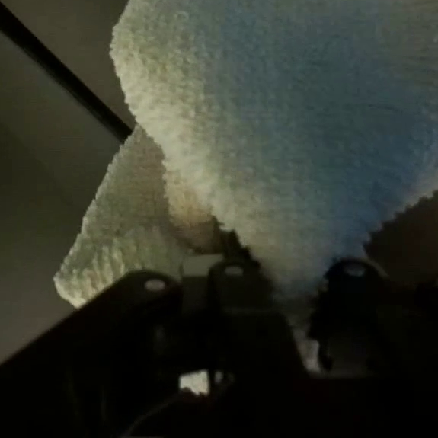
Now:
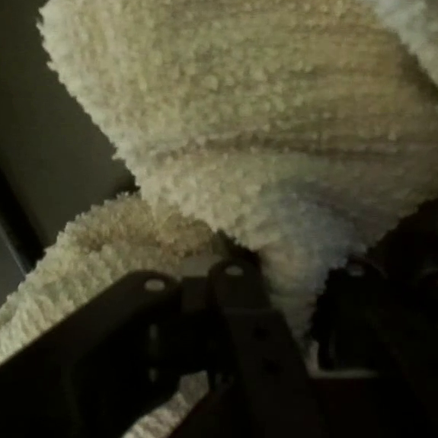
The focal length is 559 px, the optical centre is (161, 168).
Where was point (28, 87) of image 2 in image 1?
out of view
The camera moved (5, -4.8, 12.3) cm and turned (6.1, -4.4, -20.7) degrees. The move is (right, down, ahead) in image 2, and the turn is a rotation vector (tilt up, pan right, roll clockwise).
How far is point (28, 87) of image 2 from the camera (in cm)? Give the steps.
Match in image 1: out of view, so can't triangulate
Estimated depth: about 20.6 cm
